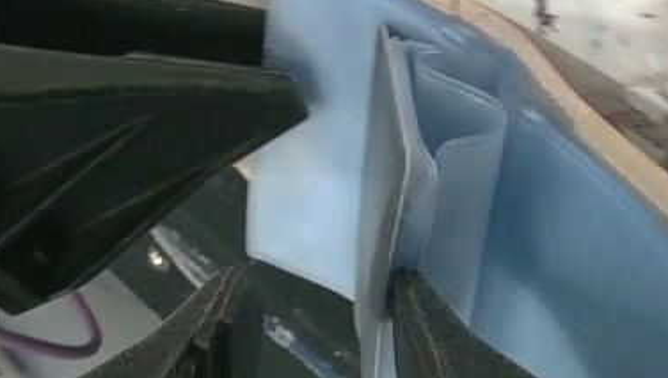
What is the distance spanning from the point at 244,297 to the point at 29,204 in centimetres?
7.1

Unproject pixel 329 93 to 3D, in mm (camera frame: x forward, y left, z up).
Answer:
(188, 1, 23)

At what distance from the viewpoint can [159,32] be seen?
192mm

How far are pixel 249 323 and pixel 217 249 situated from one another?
0.558ft

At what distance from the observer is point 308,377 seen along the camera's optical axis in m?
0.283

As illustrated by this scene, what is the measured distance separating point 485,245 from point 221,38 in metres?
0.087

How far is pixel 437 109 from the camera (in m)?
0.148

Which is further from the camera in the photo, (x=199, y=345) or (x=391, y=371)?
(x=391, y=371)

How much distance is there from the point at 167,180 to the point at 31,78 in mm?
44

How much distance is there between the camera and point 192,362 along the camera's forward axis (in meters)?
0.096

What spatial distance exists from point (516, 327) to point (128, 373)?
0.094 metres

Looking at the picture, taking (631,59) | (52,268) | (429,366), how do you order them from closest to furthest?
1. (429,366)
2. (631,59)
3. (52,268)

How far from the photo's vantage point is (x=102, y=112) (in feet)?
0.545

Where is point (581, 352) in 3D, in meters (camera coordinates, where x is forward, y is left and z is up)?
(0.150, -0.049, -0.032)

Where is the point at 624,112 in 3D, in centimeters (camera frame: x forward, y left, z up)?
(14.1, -5.4, 1.4)

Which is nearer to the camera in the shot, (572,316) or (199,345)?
(199,345)

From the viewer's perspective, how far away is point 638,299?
5.35 inches

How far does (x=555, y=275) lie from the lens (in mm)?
150

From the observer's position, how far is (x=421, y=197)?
0.133 m

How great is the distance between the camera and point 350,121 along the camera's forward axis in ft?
0.616

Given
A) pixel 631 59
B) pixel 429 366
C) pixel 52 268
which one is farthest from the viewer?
pixel 52 268

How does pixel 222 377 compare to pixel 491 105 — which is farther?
pixel 491 105

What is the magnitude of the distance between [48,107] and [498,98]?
0.092 m
